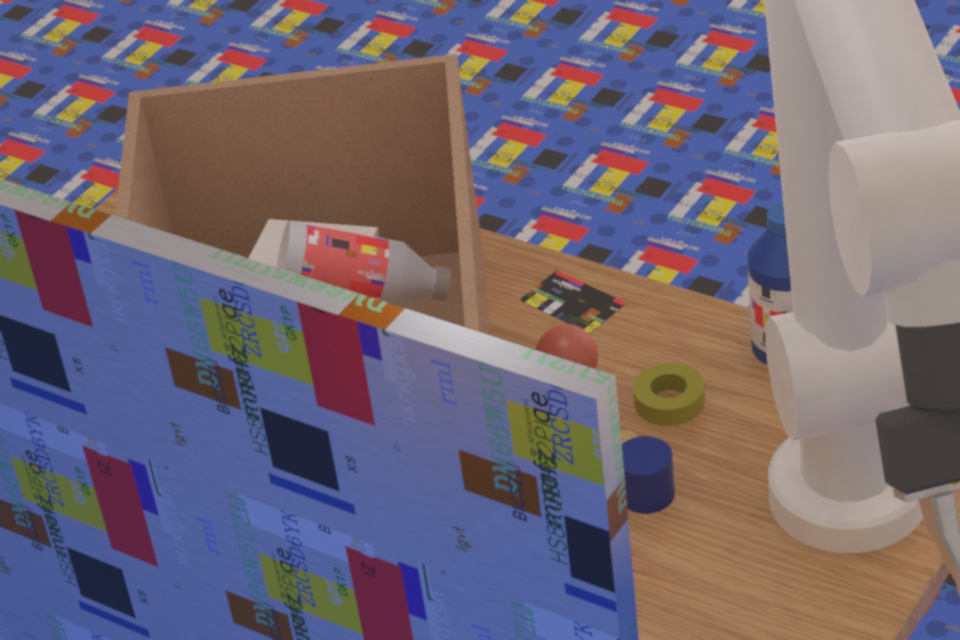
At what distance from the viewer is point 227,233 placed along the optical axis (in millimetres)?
2231

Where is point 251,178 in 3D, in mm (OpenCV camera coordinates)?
(-213, -132, 2192)

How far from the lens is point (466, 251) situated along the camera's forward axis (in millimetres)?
1903

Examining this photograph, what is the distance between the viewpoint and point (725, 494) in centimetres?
197.0

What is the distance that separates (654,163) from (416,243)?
1450 millimetres

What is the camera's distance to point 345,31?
4.042 m

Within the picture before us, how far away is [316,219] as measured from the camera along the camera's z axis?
7.304 ft

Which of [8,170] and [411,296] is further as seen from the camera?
[8,170]

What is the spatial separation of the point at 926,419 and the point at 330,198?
852 millimetres

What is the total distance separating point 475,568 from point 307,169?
2.923 feet

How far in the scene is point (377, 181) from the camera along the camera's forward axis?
220.2 cm

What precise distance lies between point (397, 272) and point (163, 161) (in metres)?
0.269

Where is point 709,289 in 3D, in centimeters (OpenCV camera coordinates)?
(33.2, -4.4, 340.0)

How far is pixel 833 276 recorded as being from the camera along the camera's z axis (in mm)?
1785

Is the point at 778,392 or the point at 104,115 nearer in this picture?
the point at 778,392

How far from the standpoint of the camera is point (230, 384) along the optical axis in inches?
54.43

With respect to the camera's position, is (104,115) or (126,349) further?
(104,115)

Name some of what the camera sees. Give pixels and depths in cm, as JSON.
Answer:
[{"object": "card", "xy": [572, 301], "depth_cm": 218.7}]
